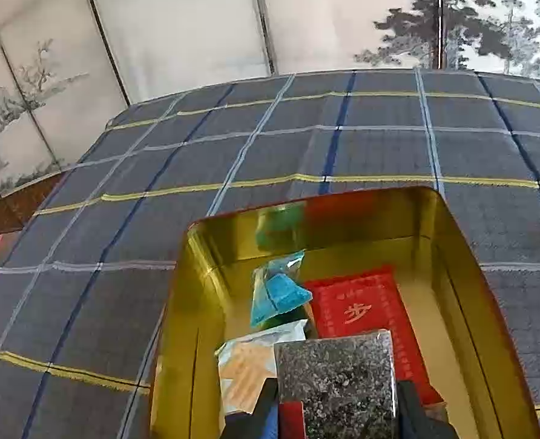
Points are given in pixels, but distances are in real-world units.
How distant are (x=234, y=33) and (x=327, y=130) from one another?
2.567ft

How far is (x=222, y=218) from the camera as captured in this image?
0.260 meters

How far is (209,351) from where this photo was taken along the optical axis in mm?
231

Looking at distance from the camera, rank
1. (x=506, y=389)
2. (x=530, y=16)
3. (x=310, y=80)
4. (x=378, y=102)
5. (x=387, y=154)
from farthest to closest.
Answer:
(x=530, y=16), (x=310, y=80), (x=378, y=102), (x=387, y=154), (x=506, y=389)

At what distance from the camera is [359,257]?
0.264 metres

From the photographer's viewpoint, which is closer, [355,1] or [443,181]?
[443,181]

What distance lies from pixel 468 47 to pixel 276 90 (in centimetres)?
68.2

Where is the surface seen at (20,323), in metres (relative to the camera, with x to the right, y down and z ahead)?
(-0.264, 0.087, 0.312)

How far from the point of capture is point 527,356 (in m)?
0.173

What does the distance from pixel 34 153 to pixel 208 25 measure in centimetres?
95.9

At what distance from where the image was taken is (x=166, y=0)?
963 millimetres

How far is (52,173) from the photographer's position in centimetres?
147.3

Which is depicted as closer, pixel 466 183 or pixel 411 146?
pixel 466 183

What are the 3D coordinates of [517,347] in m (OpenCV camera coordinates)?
(0.150, 0.073, 0.180)

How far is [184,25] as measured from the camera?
1020 mm

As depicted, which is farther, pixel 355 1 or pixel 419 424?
pixel 355 1

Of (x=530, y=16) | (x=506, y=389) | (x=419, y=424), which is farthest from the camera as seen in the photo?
(x=530, y=16)

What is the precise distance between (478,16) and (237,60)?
27.99 inches

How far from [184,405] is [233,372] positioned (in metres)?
0.036

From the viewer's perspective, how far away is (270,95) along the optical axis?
56.6 centimetres

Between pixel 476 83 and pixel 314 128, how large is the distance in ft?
0.937

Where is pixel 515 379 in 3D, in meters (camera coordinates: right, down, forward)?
(0.110, 0.070, 0.130)

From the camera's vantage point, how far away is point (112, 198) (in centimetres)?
43.4
